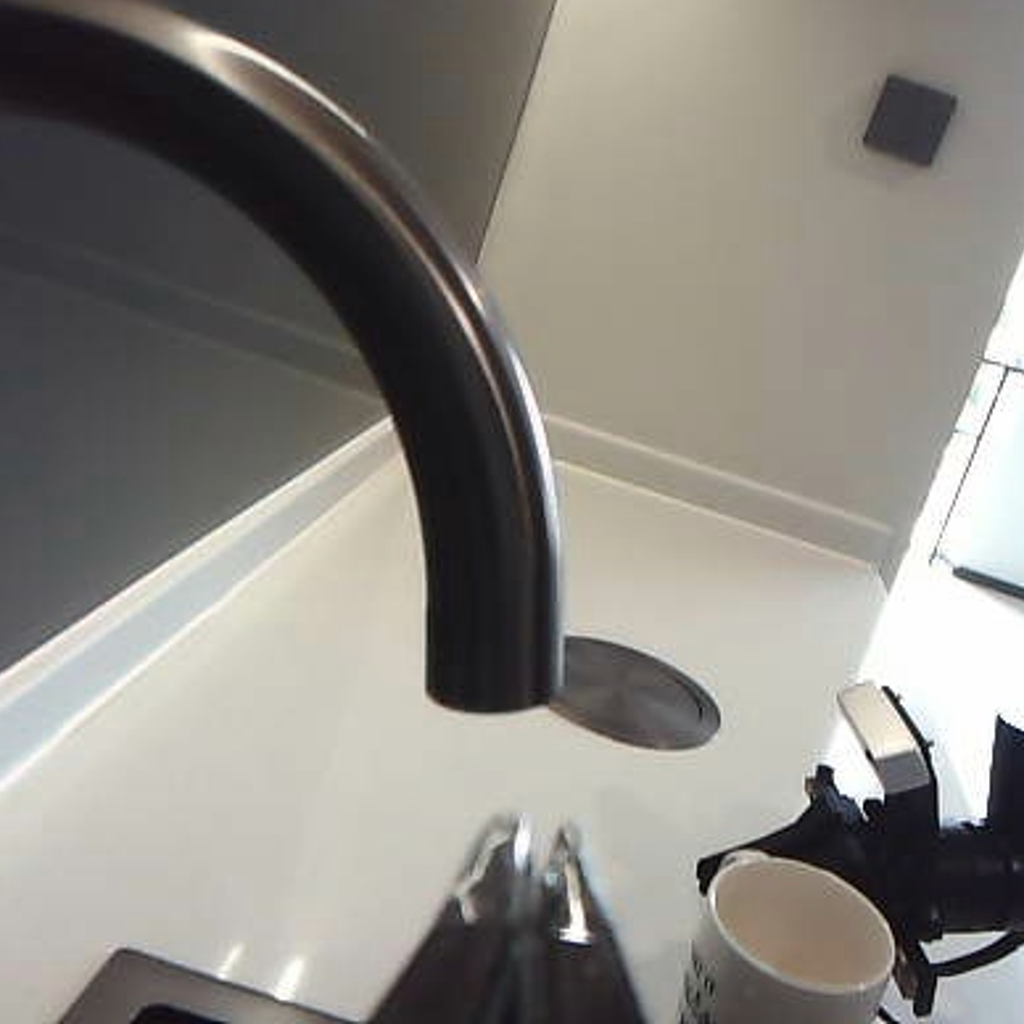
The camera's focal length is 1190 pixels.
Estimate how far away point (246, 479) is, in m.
0.876
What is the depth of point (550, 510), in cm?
20.1
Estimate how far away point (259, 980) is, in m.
0.536
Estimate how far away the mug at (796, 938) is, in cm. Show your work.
Physical span: about 8.9 cm
Opposite edges: (695, 938), (890, 938)
Span in the image = 890 - 695 = 195 px
Depth = focal length * physical span / span in the image = 1190 * 8.9 / 195 = 54.3 cm
